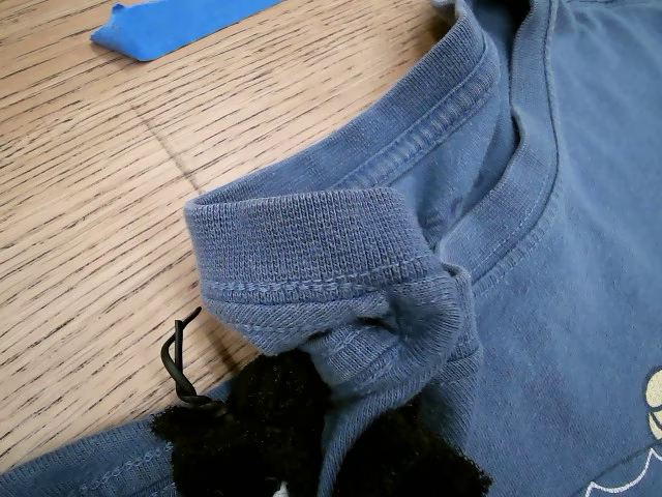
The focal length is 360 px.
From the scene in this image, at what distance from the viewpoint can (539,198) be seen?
0.08m

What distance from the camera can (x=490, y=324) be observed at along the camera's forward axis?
0.243 ft

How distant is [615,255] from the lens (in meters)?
0.09

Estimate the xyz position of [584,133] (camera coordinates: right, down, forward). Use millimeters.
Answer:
(65, -29, 94)

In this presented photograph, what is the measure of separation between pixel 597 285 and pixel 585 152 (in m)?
0.03

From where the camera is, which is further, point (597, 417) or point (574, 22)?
point (574, 22)

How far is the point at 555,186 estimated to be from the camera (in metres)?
0.08

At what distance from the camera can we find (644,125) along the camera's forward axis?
0.330 ft

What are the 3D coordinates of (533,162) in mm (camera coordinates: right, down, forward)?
(46, -19, 83)

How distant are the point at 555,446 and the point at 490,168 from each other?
2.28 inches

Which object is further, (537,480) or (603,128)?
(603,128)

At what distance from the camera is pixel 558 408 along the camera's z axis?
0.07m

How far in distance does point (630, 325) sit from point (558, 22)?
8.2 cm

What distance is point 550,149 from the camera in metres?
0.09

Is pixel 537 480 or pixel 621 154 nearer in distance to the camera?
pixel 537 480

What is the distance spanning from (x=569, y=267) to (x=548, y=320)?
0.045 ft

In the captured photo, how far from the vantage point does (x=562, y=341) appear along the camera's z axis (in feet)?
0.25
